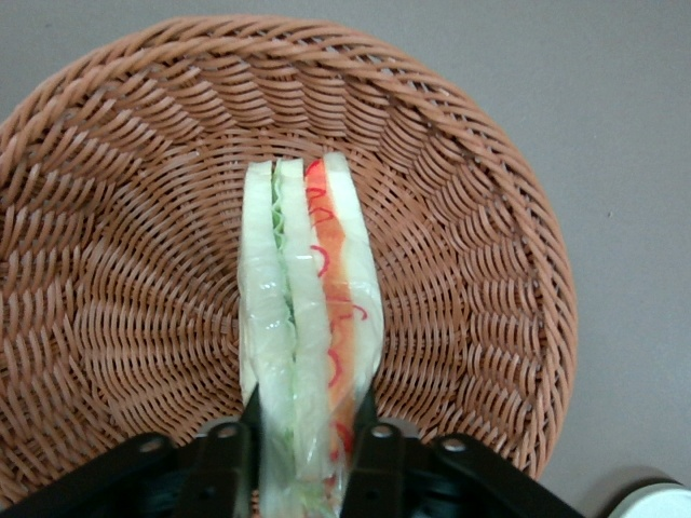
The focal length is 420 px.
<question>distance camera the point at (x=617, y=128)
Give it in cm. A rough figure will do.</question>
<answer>It's 23 cm away.</answer>
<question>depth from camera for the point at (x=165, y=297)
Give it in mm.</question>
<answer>Somewhere near 228 mm.</answer>
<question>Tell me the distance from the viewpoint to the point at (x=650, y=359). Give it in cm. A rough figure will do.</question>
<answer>About 25 cm from the camera.</answer>
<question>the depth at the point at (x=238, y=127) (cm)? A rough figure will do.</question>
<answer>It's about 22 cm away.</answer>
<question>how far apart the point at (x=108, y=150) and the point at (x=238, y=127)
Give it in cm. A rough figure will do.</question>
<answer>roughly 6 cm</answer>
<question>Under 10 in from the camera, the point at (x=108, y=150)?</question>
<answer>Yes</answer>
